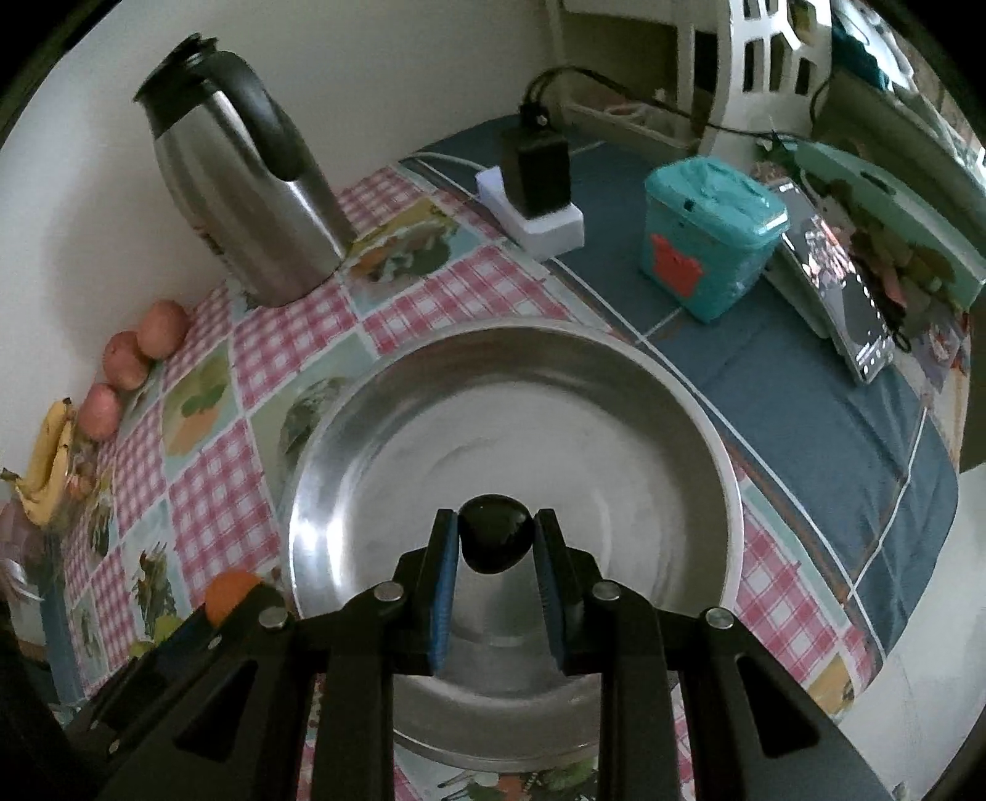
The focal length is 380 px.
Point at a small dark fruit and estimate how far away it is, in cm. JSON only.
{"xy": [495, 541], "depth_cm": 11.4}
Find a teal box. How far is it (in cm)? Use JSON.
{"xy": [709, 235], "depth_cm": 16.3}
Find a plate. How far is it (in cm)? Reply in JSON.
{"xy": [395, 395], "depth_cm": 22.2}
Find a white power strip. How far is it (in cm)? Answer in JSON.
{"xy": [554, 232], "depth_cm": 25.2}
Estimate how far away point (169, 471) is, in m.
0.26
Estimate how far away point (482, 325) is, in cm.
21.3
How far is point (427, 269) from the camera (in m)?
0.28
